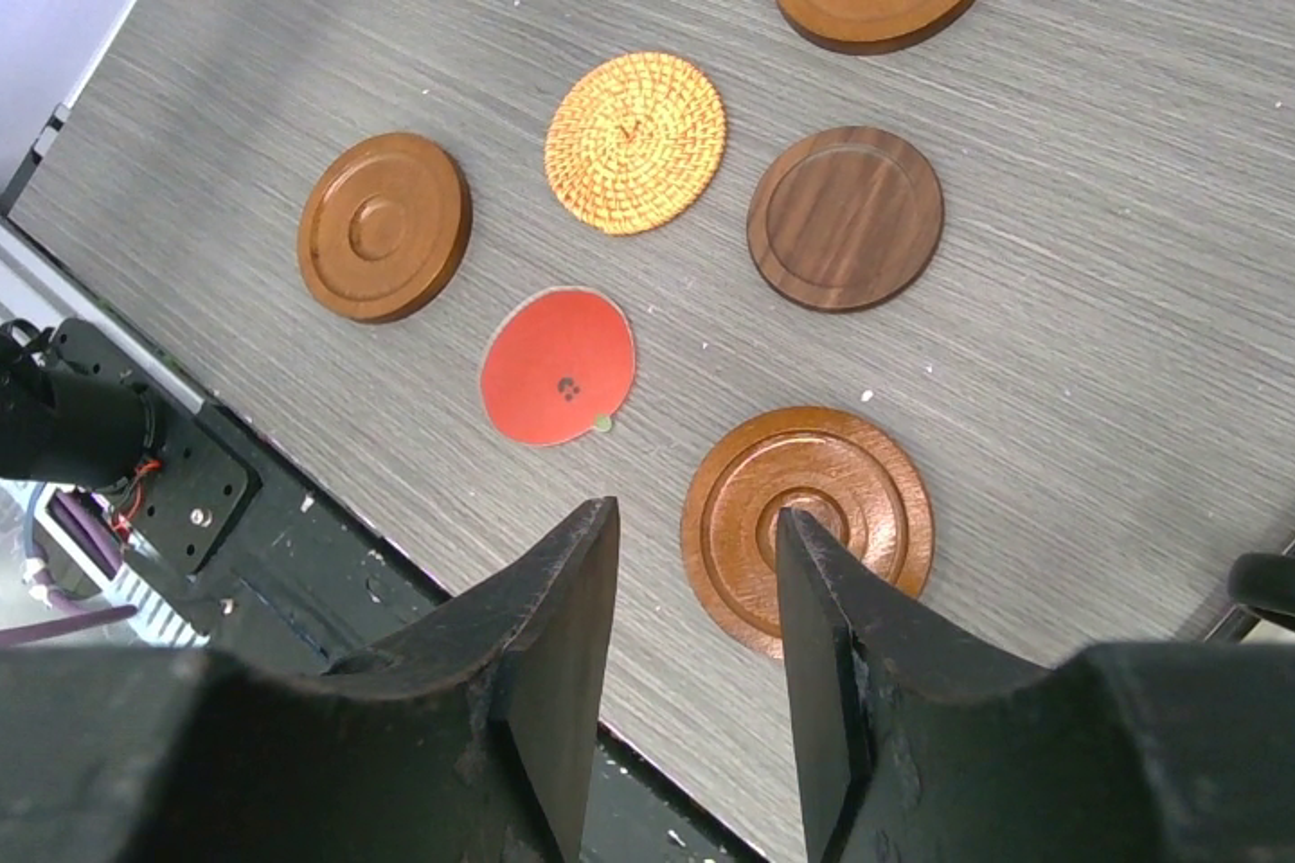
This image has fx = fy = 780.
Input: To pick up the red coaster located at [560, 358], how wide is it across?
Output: approximately 9 cm
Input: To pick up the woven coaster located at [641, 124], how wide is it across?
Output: approximately 10 cm
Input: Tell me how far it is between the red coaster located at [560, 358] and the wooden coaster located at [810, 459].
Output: approximately 14 cm
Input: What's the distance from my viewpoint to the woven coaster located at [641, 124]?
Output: approximately 40 cm
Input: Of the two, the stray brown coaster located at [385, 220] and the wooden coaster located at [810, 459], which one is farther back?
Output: the stray brown coaster
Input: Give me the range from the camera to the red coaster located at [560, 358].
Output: approximately 39 cm
